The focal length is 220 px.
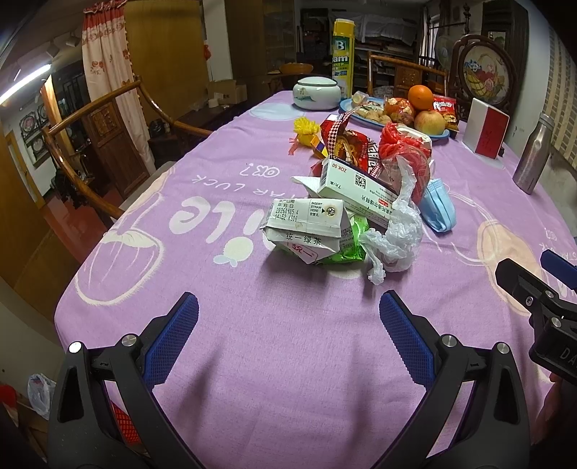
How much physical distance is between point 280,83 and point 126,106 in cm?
139.6

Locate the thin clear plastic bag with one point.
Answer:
(393, 235)

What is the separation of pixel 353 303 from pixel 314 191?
11.1 cm

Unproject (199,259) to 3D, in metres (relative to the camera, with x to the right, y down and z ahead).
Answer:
(-0.093, 0.030, 0.218)

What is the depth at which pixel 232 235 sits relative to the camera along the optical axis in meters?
0.24

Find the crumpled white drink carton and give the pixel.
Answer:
(306,226)

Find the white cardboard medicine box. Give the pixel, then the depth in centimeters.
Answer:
(355, 191), 20.4 centimeters

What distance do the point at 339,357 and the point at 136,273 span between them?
8.67 inches

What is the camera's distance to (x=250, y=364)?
14.6 cm

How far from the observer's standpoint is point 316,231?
152 millimetres

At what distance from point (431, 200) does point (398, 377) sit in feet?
0.65

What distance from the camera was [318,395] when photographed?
5.04 inches

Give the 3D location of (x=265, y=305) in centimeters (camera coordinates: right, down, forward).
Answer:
(-2.0, 6.4, 18.2)

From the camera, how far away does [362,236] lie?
0.609 feet

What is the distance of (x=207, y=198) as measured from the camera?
28.5 centimetres

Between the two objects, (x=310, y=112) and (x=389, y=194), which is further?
(x=310, y=112)

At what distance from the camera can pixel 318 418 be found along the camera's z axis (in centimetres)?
11.5

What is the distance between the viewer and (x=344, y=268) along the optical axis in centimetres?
20.4

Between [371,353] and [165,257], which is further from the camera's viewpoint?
[165,257]

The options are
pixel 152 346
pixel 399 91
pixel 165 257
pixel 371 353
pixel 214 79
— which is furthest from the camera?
pixel 214 79
